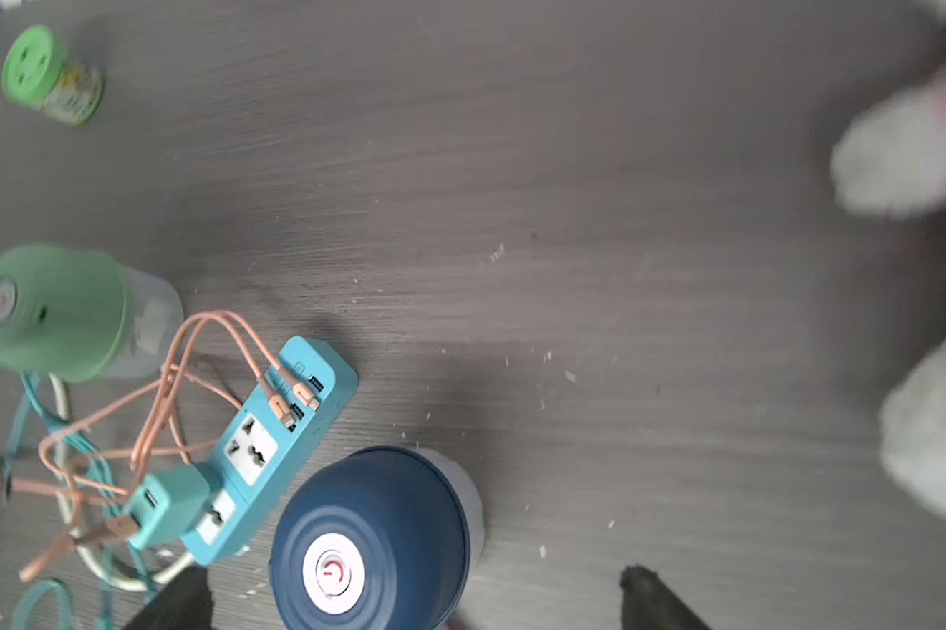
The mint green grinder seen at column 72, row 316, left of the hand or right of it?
left

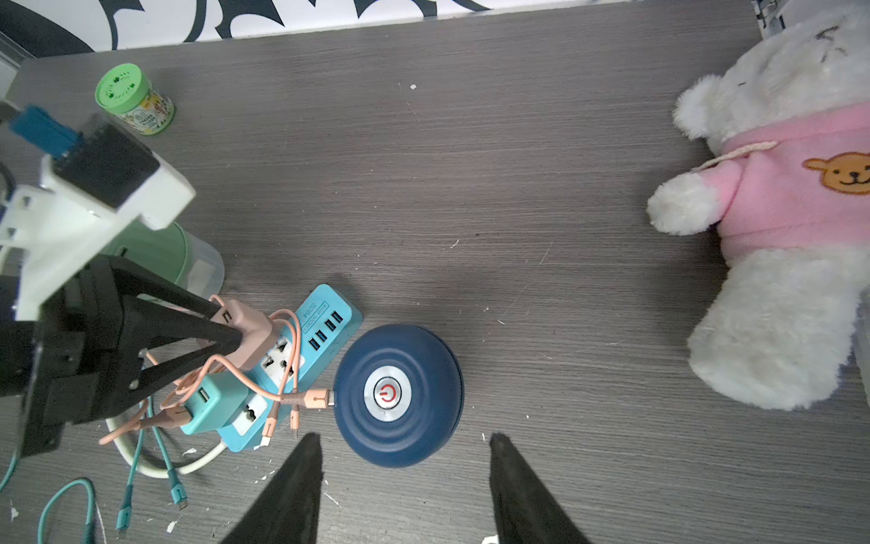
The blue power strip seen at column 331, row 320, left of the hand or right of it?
left

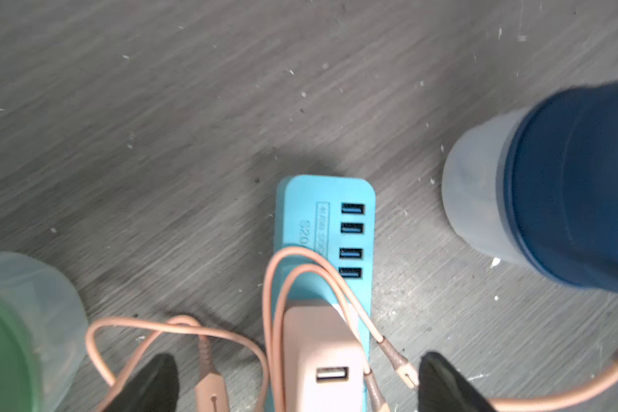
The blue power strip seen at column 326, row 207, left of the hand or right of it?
right

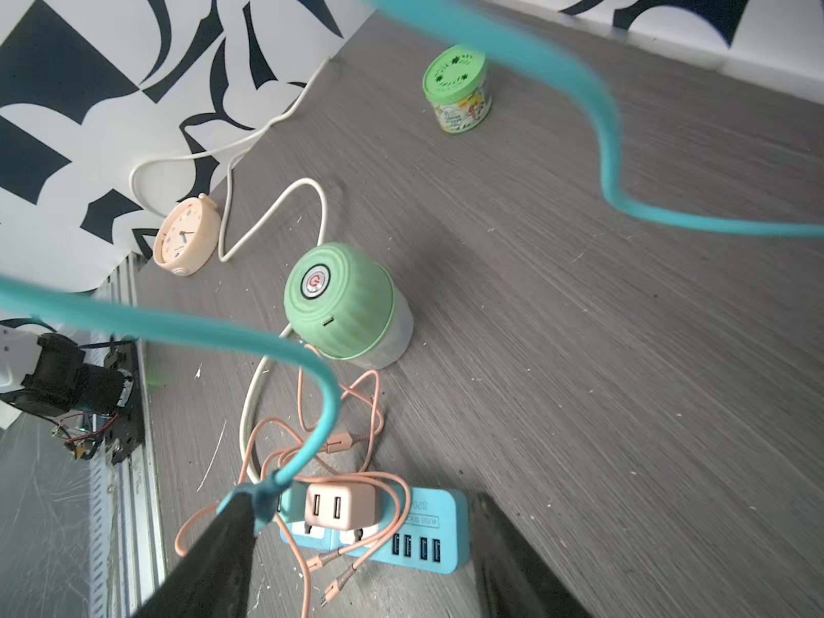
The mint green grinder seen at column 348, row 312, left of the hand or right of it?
left

